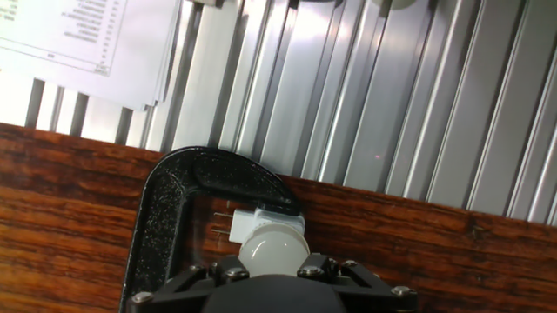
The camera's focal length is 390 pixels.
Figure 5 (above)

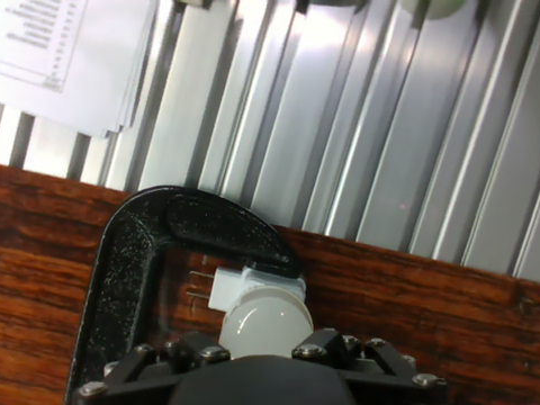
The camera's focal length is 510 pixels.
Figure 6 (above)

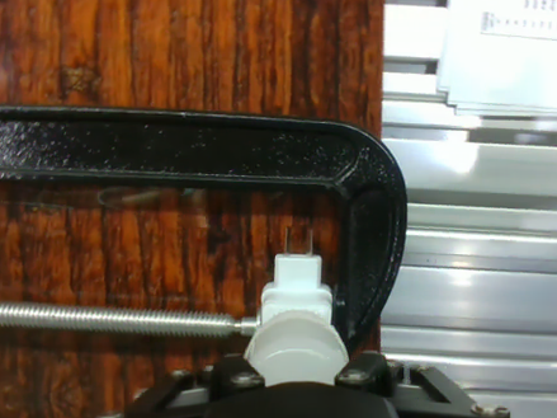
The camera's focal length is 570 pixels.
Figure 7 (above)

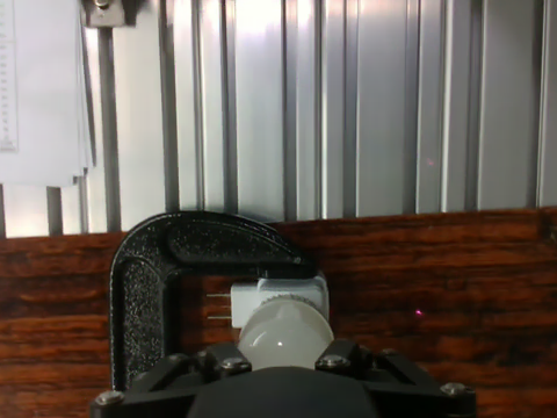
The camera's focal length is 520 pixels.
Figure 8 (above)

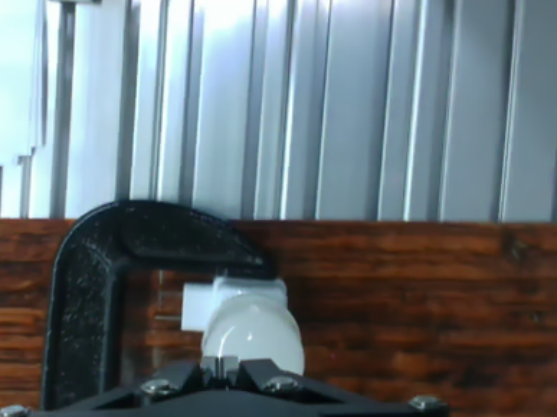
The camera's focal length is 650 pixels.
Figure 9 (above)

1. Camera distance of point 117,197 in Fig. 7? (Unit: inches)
about 13.9 in
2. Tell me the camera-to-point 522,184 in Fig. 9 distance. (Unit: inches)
about 16.9 in
